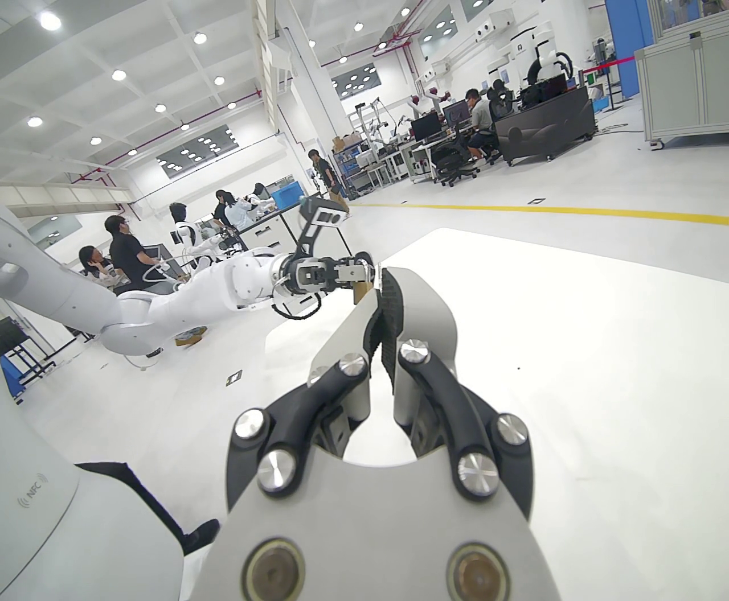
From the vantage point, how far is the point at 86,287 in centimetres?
45.9

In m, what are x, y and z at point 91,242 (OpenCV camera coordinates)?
(-6.182, -0.911, 5.601)

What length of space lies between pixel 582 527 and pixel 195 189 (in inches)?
317.08

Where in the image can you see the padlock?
(360, 291)

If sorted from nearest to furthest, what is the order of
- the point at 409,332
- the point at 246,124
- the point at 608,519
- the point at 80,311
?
the point at 409,332 < the point at 608,519 < the point at 80,311 < the point at 246,124

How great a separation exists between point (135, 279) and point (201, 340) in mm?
1155

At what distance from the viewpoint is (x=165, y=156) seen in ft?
20.696

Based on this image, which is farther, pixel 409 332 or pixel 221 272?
pixel 221 272

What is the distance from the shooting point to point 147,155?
20.289 ft

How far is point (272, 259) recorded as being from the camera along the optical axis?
49.2 centimetres

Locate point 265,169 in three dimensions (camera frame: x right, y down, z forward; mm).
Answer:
(-2558, -2868, 6725)

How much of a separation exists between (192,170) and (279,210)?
5960mm

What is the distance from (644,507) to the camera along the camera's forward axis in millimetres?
170

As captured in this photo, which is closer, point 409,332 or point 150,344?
point 409,332

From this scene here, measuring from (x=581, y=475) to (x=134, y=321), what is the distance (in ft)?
2.340

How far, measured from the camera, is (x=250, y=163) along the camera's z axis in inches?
262.18

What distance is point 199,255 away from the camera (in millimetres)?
3145

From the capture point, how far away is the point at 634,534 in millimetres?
160
